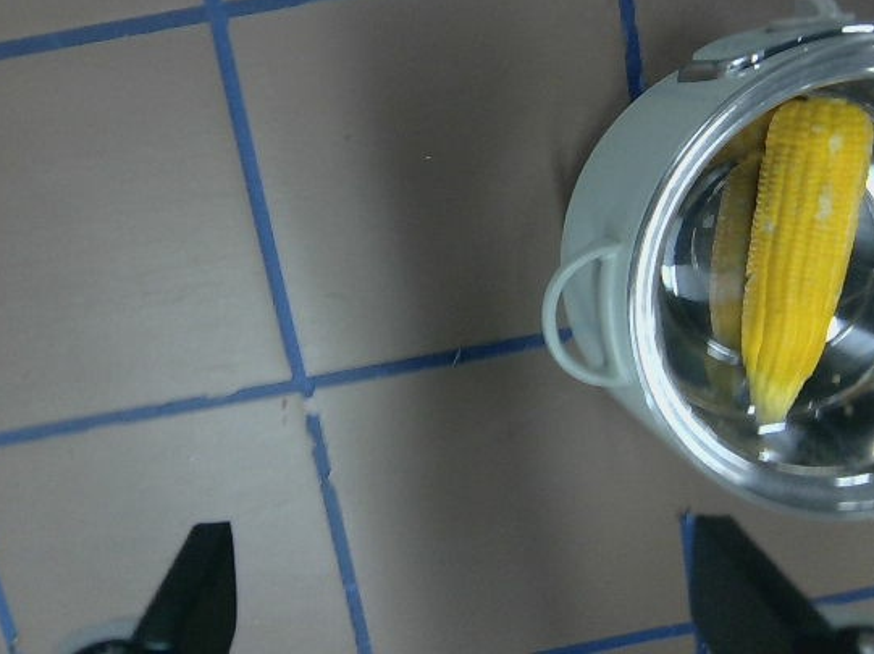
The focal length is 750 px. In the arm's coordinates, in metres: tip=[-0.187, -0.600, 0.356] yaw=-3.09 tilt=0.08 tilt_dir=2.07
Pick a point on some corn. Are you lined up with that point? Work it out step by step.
Corn: pixel (816, 162)
Going straight down, the gripper lands at: (401, 270)
Error right in the image ≈ 0.214 m
Error up in the image ≈ 0.070 m
Image right, in the arm's axes = (cos(yaw), sin(yaw)) = (cos(-3.09), sin(-3.09)) = (-0.999, -0.052)
Image up, in the arm's axes = (-sin(yaw), cos(yaw)) = (0.052, -0.999)
Move = error right · image right + error up · image up = 0.214 · (-0.999, -0.052) + 0.070 · (0.052, -0.999) = (-0.210, -0.081) m
New position = tip + move = (-0.187, -0.600) + (-0.210, -0.081) = (-0.397, -0.681) m
Distance to move = √((-0.210)² + (-0.081)²) = 0.225 m
Lined up (within 0.02 m)? 0.225 ≥ 0.02, so no
